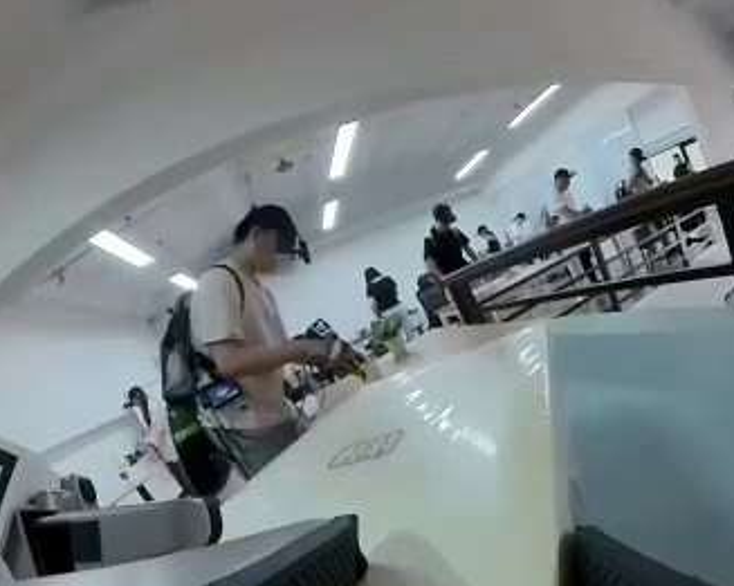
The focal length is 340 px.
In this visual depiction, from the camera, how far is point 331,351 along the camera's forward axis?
3.892 feet

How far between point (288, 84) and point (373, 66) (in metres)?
0.478

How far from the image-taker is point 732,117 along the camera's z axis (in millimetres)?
3094

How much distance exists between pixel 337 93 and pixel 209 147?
2.265 ft

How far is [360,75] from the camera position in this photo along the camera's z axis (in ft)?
5.944

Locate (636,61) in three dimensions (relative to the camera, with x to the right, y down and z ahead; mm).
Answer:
(2508, -2562, 2535)

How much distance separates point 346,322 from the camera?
6345mm

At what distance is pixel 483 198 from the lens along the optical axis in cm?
687.6

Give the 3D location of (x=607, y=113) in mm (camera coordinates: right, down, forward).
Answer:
(3432, -2967, 4195)

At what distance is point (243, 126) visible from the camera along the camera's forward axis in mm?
1676

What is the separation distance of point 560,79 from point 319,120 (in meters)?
1.908

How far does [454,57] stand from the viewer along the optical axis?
196.9 centimetres

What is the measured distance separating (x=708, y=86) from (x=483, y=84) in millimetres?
4328

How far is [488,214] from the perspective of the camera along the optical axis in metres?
6.835

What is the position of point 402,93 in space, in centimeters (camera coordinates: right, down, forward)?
(15.7, -116.4, 190.4)

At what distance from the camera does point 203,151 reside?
1.635 metres
